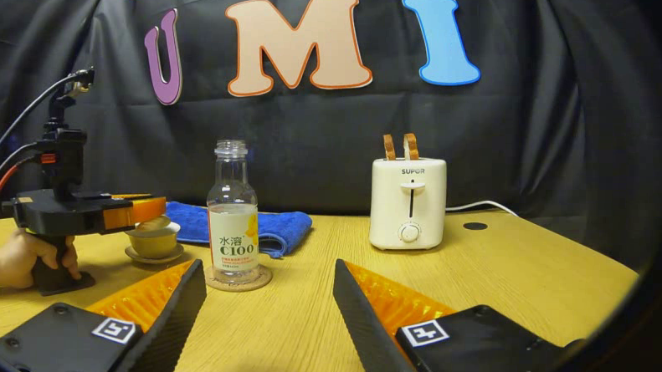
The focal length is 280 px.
The estimated distance from the round cork coaster at pixel [240, 281] to the small pale teacup at pixel [152, 241] is 145 millimeters.
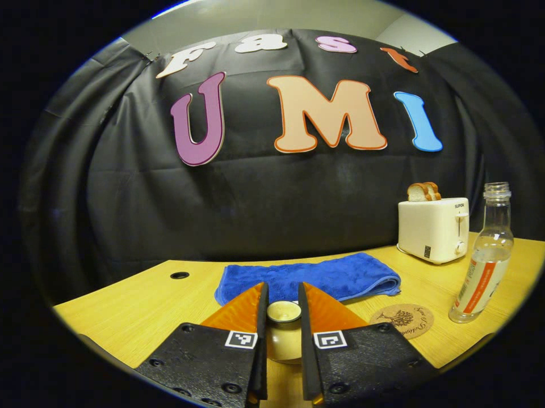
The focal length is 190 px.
The estimated distance from the spot at [256, 272] to the spot at [308, 270] is 104 millimeters.
